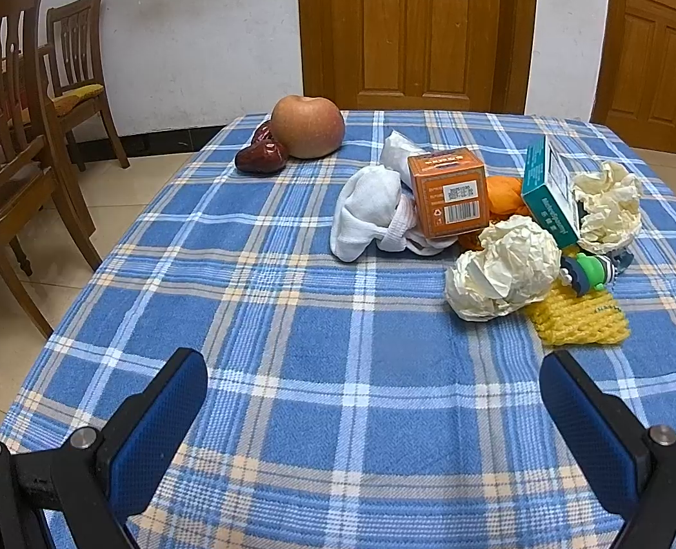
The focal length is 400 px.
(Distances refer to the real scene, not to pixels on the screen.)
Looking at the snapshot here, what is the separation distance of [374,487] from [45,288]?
1.44m

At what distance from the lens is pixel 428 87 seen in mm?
1685

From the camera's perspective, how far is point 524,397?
0.18 m

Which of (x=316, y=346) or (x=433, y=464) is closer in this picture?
(x=433, y=464)

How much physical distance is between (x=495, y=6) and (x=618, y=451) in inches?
74.39

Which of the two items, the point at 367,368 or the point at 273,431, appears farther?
the point at 367,368

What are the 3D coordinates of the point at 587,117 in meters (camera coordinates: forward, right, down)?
(1.450, 1.134, -0.703)

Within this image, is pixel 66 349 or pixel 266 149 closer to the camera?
pixel 66 349

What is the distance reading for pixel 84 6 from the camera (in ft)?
3.96

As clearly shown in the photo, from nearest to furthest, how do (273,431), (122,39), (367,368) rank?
(273,431)
(367,368)
(122,39)

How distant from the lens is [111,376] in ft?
0.67

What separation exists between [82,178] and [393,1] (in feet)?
5.81

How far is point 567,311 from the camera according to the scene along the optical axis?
198mm

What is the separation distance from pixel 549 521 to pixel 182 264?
27.6cm

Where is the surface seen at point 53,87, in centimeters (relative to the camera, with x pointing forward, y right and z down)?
(145.7, -147.7, -88.2)

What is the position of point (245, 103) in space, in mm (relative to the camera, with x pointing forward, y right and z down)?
(1615, -425, -746)

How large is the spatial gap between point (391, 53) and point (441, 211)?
1.69 meters

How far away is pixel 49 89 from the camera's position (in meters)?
1.48

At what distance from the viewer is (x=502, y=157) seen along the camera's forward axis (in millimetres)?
377

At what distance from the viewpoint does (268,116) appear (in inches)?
20.29

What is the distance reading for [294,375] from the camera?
0.661 ft

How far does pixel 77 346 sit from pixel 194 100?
5.597 ft

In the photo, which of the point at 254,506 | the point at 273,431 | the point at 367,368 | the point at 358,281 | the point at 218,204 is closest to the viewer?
the point at 254,506
